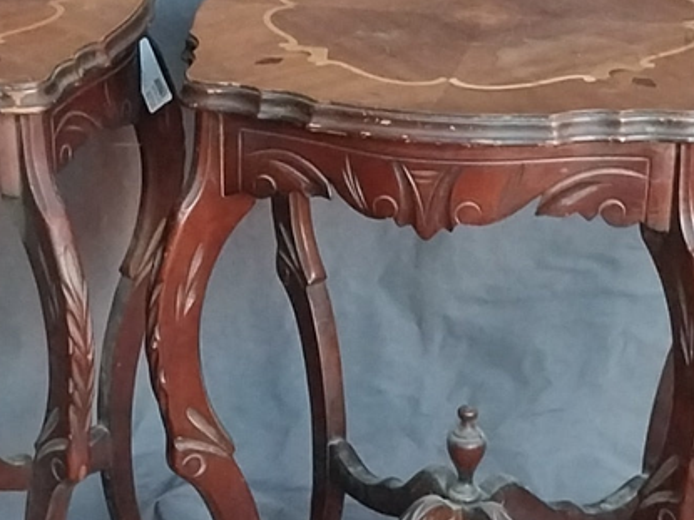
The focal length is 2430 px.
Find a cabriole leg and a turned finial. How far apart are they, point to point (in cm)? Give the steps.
Cabriole leg: pixel (213, 463), depth ~ 213.1 cm
Turned finial: pixel (465, 448), depth ~ 231.2 cm
Offset in the image plane ~ 24.6 cm
Depth offset = 231.2 - 213.1 = 18.1 cm
Total distance = sqrt(offset in the image plane**2 + depth offset**2) = sqrt(24.6**2 + 18.1**2) = 30.5 cm
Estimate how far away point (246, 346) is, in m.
2.711
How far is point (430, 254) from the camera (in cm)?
259.7
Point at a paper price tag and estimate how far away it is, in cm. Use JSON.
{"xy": [153, 77], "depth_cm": 224.1}
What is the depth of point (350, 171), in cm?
195.4
